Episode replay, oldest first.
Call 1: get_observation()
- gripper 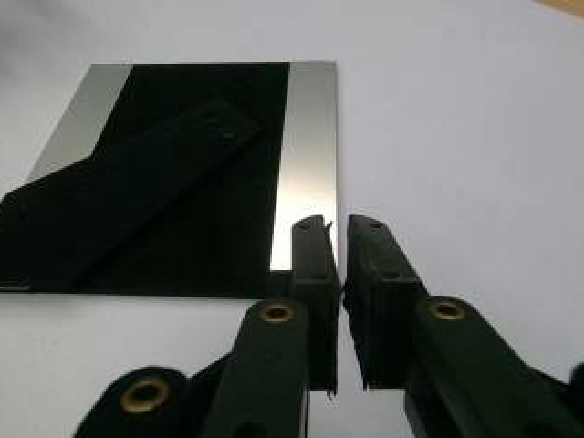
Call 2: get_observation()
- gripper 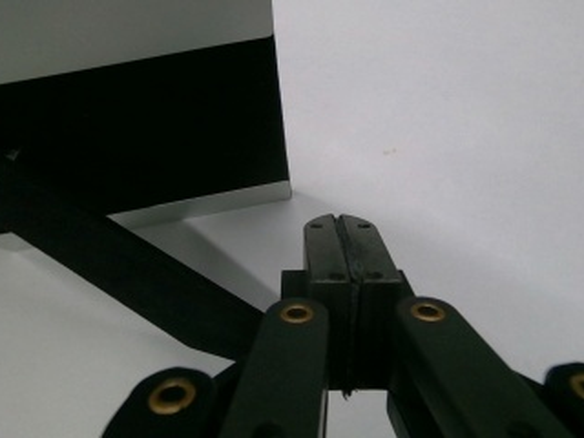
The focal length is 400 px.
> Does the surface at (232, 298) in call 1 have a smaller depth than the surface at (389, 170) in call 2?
Yes
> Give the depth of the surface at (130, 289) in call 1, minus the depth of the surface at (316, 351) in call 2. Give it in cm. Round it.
11 cm
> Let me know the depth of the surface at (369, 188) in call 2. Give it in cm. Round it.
22 cm
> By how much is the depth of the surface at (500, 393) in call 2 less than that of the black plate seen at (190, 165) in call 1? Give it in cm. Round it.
15 cm
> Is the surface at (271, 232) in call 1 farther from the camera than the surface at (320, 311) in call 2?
Yes
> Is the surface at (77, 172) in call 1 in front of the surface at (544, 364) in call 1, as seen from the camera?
No
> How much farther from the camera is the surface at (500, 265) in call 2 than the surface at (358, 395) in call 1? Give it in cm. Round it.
5 cm
